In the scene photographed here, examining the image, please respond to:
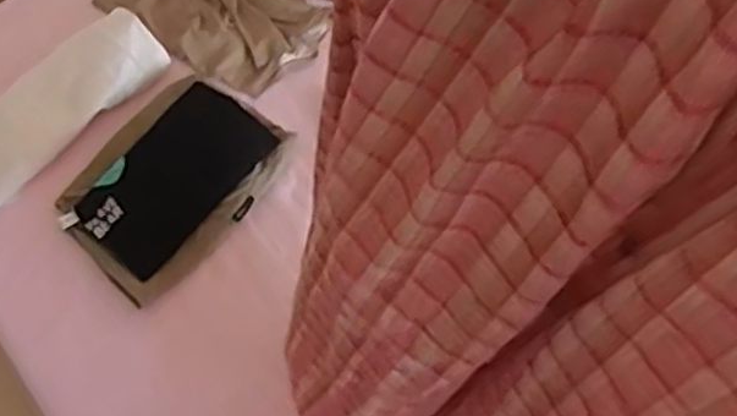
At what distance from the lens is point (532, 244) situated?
1.302ft

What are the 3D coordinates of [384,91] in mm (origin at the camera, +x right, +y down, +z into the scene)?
(7, -56, 400)

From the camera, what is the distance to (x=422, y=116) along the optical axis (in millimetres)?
403

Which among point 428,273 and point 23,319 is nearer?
point 428,273

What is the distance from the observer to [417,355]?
512 millimetres

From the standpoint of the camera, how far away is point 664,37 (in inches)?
12.07

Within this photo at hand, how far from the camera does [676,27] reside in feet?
0.990

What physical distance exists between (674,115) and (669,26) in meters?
0.031

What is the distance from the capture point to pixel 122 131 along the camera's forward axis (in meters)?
1.044

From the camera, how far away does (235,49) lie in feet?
3.713

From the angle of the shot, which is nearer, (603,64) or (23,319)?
(603,64)

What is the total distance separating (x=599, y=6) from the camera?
0.975 feet

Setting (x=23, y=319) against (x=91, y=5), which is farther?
(x=91, y=5)

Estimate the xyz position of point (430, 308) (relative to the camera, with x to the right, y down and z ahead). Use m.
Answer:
(0.032, 0.054, 0.482)

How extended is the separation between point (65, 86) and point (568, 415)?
82.4 cm

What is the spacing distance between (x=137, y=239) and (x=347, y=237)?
57.2 centimetres

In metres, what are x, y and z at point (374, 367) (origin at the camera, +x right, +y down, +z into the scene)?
(0.001, 0.104, 0.574)

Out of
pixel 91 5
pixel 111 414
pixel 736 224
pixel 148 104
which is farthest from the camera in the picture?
pixel 91 5

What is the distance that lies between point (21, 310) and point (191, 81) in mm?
367

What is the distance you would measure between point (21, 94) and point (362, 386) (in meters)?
0.697

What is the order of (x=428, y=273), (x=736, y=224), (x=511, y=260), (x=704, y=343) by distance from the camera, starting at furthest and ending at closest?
(x=428, y=273)
(x=511, y=260)
(x=704, y=343)
(x=736, y=224)

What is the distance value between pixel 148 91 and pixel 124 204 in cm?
18.7

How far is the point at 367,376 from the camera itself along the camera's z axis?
590mm
